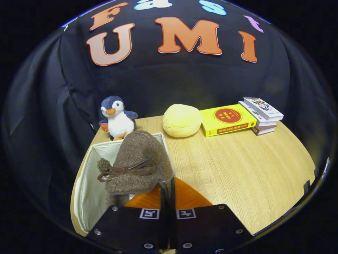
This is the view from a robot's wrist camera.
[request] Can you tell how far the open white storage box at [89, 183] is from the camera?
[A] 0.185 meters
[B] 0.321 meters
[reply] [A]
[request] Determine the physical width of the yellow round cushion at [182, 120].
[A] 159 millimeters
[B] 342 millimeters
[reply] [A]
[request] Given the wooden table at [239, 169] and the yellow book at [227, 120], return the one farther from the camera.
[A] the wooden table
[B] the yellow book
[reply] [B]
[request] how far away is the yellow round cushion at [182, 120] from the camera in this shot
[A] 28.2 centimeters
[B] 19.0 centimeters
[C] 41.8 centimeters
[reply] [C]
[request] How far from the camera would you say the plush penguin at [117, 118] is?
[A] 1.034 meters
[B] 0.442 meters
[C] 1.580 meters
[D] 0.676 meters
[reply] [B]
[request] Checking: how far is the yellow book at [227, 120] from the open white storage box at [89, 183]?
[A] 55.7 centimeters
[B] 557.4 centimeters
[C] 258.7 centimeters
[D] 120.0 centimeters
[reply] [A]
